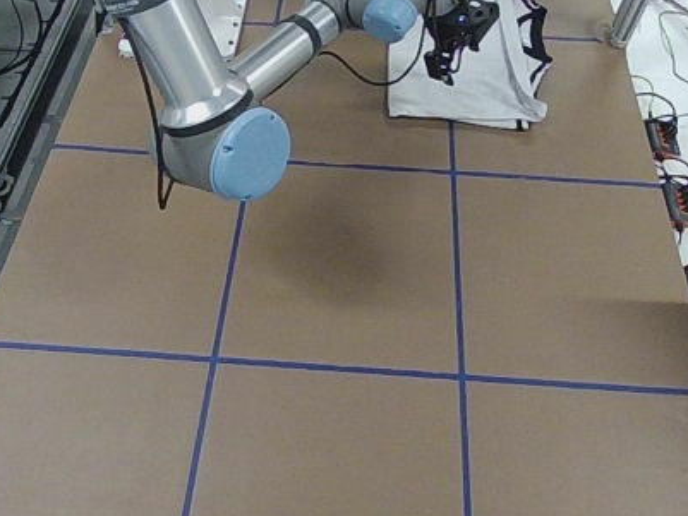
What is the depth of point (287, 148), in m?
0.799
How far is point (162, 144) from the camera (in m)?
0.821
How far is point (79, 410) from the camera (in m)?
0.976
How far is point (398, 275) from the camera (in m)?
1.109
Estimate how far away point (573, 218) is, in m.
1.182
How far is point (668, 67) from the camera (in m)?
1.555
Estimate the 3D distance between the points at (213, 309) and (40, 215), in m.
0.389
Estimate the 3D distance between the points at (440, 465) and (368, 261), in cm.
34.9
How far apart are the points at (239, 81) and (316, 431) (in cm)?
54.2
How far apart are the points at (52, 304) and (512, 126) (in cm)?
93.3
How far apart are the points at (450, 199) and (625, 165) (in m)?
0.363
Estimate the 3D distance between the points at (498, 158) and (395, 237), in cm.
28.1
